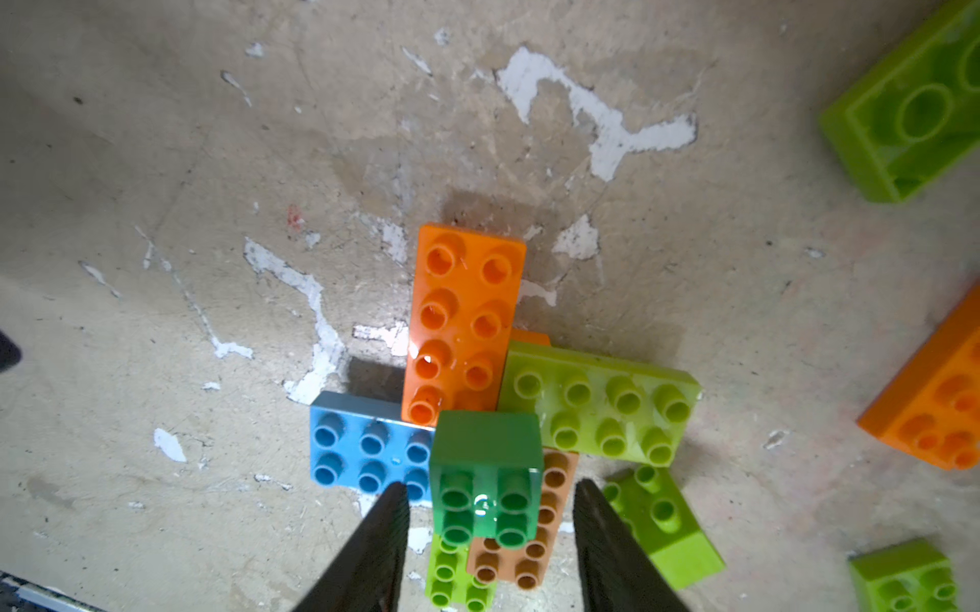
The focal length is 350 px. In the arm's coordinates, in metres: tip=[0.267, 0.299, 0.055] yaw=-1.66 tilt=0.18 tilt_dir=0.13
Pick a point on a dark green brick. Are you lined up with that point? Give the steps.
Dark green brick: at (484, 477)
Where the gripper would land: (490, 496)
Offset right in the image ≈ -0.002 m
Offset up in the image ≈ 0.006 m
Image right, in the arm's axes = (cos(yaw), sin(yaw)) = (cos(-1.66), sin(-1.66)) = (-0.089, -0.996)
Image up, in the arm's axes = (-sin(yaw), cos(yaw)) = (0.996, -0.089)
Move = offset right × image right + offset up × image up = -0.002 × (-0.089, -0.996) + 0.006 × (0.996, -0.089) = (0.006, 0.001) m
New position = tip + move = (0.267, 0.299) + (0.006, 0.001) = (0.273, 0.300) m
Distance to move = √(0.006² + 0.001²) = 0.006 m
Lined up (within 0.02 m)? 0.006 < 0.02, so yes
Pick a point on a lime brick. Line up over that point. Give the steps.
Lime brick: at (598, 407)
Where the gripper would land: (490, 496)
Offset right in the image ≈ 0.035 m
Offset up in the image ≈ 0.014 m
Image right, in the arm's axes = (cos(yaw), sin(yaw)) = (cos(-1.66), sin(-1.66)) = (-0.089, -0.996)
Image up, in the arm's axes = (-sin(yaw), cos(yaw)) = (0.996, -0.089)
Move = offset right × image right + offset up × image up = 0.035 × (-0.089, -0.996) + 0.014 × (0.996, -0.089) = (0.011, -0.036) m
New position = tip + move = (0.267, 0.299) + (0.011, -0.036) = (0.278, 0.263) m
Distance to move = √(0.011² + (-0.036)²) = 0.038 m
Lined up to begin with (within 0.02 m)? 0.038 ≥ 0.02, so no
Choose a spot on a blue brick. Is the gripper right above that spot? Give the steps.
Blue brick: at (366, 444)
Where the gripper would land: (490, 496)
Offset right in the image ≈ -0.044 m
Offset up in the image ≈ -0.003 m
Image right, in the arm's axes = (cos(yaw), sin(yaw)) = (cos(-1.66), sin(-1.66)) = (-0.089, -0.996)
Image up, in the arm's axes = (-sin(yaw), cos(yaw)) = (0.996, -0.089)
Move = offset right × image right + offset up × image up = -0.044 × (-0.089, -0.996) + (-0.003) × (0.996, -0.089) = (0.001, 0.044) m
New position = tip + move = (0.267, 0.299) + (0.001, 0.044) = (0.268, 0.343) m
Distance to move = √(0.001² + 0.044²) = 0.044 m
Lined up (within 0.02 m)? 0.044 ≥ 0.02, so no
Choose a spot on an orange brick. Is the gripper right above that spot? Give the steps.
Orange brick: at (465, 323)
Where the gripper would land: (490, 496)
Offset right in the image ≈ -0.009 m
Offset up in the image ≈ 0.040 m
Image right, in the arm's axes = (cos(yaw), sin(yaw)) = (cos(-1.66), sin(-1.66)) = (-0.089, -0.996)
Image up, in the arm's axes = (-sin(yaw), cos(yaw)) = (0.996, -0.089)
Move = offset right × image right + offset up × image up = -0.009 × (-0.089, -0.996) + 0.040 × (0.996, -0.089) = (0.041, 0.005) m
New position = tip + move = (0.267, 0.299) + (0.041, 0.005) = (0.308, 0.304) m
Distance to move = √(0.041² + 0.005²) = 0.041 m
Lined up (within 0.02 m)? 0.041 ≥ 0.02, so no
